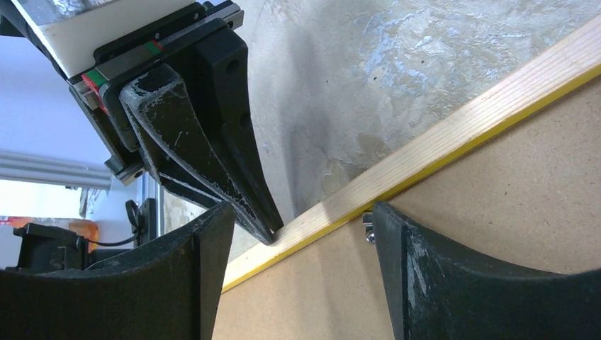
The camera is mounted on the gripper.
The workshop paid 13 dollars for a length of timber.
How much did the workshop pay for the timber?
The workshop paid 13 dollars for it.

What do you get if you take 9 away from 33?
Twenty-four

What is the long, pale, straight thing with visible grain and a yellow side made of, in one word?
Wood

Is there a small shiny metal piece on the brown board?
Yes, there is a small shiny metal piece on the brown board.

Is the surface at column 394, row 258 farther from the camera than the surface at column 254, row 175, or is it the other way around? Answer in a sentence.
The surface at column 254, row 175 sits farther back.

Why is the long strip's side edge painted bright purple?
It's yellow, not purple.

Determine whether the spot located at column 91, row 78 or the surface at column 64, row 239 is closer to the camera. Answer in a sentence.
The spot located at column 91, row 78 is in front.

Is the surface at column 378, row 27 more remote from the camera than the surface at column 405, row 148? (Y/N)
Y.

